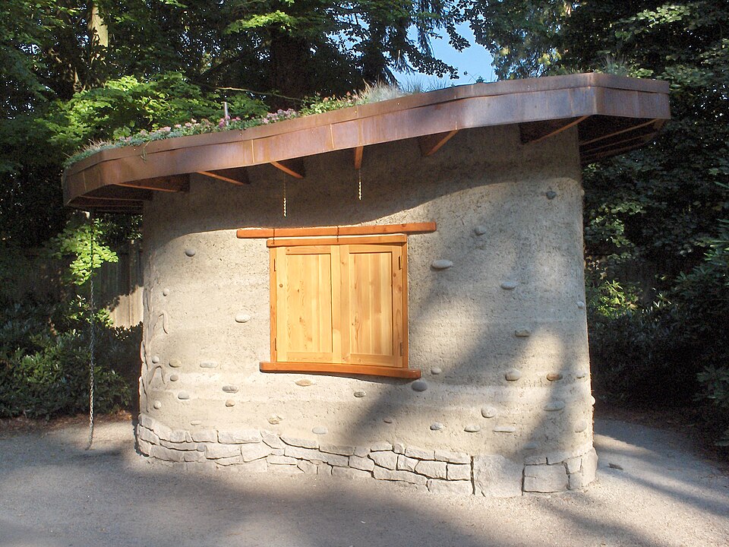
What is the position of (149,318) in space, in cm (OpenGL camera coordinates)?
(-214, -45, -647)

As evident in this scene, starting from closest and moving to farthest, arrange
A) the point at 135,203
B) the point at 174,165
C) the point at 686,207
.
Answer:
the point at 174,165, the point at 135,203, the point at 686,207

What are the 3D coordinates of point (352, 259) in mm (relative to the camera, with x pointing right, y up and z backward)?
(-103, 123, -5645)

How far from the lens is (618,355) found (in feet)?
28.0

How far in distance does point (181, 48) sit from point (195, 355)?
918 cm

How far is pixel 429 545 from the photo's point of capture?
171 inches

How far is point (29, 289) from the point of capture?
36.7ft

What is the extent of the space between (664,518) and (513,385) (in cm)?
140

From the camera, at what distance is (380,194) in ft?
18.2

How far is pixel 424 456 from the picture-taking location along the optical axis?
5277 millimetres

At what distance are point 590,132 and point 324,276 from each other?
2.60m

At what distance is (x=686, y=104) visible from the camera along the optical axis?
10109 mm

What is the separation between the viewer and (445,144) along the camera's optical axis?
17.3 ft

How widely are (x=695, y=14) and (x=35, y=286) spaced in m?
11.6

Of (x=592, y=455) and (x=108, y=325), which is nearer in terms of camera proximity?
(x=592, y=455)

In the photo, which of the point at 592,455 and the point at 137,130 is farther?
the point at 137,130

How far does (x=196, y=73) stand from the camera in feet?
43.9

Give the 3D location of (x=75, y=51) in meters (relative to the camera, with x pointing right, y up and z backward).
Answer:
(-5.14, 3.95, -11.52)

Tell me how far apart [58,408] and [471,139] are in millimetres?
6422

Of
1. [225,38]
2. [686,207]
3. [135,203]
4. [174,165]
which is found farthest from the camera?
[225,38]

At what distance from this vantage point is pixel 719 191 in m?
9.82

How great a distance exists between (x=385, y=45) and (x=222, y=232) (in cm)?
920
